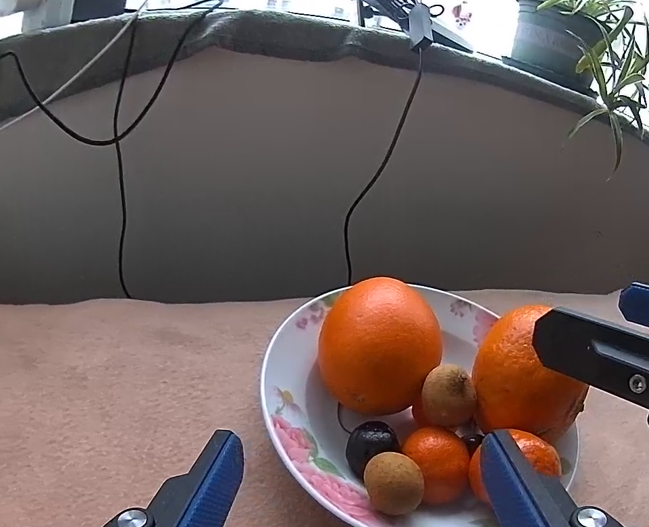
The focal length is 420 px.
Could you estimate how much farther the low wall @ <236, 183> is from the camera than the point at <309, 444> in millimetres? About 203 millimeters.
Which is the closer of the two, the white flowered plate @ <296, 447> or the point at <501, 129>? The white flowered plate @ <296, 447> is closer to the camera.
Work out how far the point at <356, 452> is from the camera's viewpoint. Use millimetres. That's 176 millimeters.
